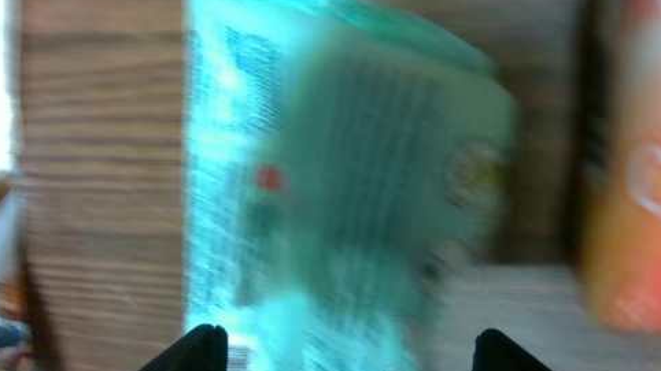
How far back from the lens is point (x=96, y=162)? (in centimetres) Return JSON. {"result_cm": 14.1}
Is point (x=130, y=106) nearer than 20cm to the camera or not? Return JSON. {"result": true}
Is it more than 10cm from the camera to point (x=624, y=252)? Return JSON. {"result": false}
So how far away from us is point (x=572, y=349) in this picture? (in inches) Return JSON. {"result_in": 4.5}
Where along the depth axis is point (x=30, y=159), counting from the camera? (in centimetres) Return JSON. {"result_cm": 14.8}
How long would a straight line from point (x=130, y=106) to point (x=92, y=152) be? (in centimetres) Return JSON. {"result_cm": 2.2}
